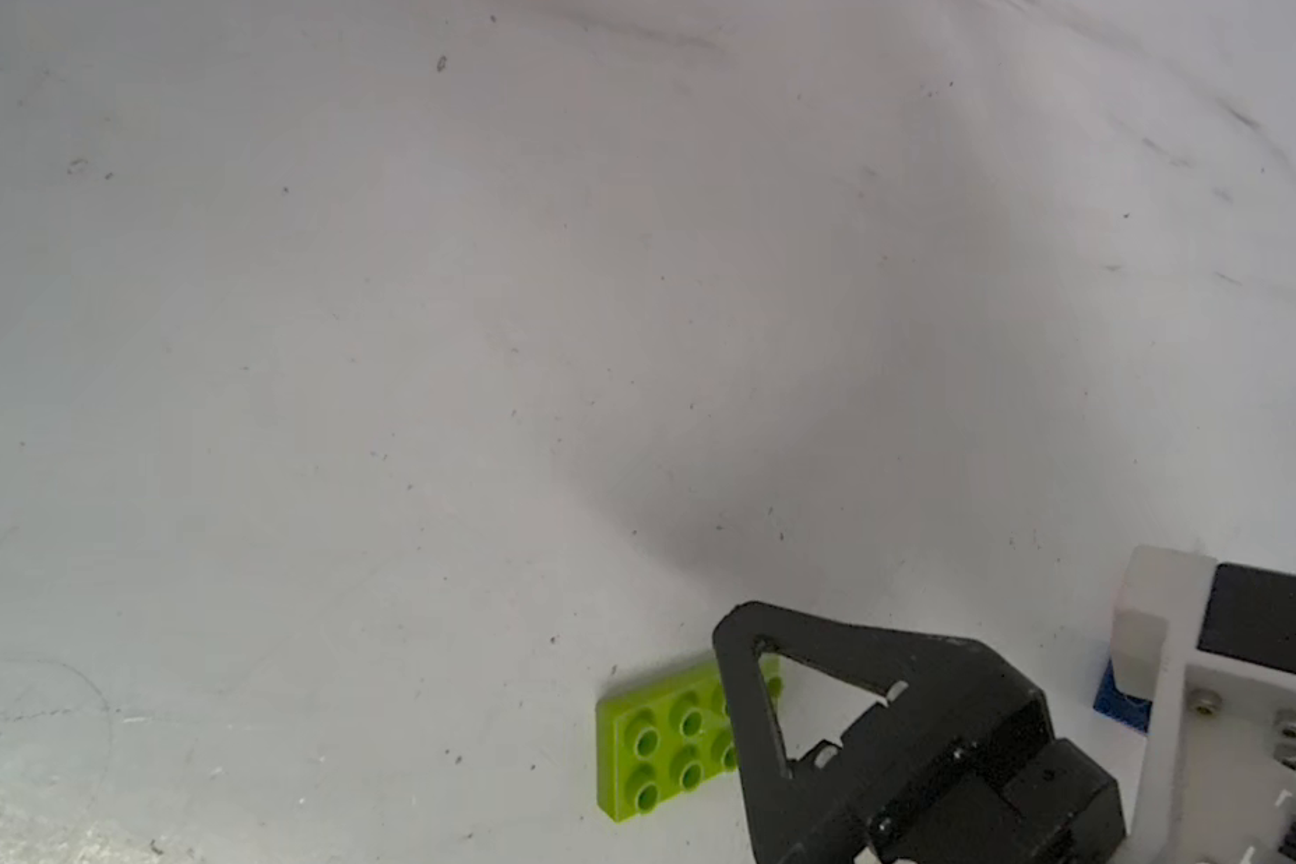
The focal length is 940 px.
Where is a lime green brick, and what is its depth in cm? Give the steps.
Pixel: (668, 743)
Endpoints: (640, 685), (678, 795)
Size in the image = sqrt((678 - 640)^2 + (795 - 685)^2) = 116 px
Actual size ≈ 3.5 cm
Distance from the camera = focal length * actual size / size in the image = 940 * 3.5 / 116 = 28.4 cm
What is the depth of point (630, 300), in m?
0.256
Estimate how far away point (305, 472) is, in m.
0.209
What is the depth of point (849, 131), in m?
0.298
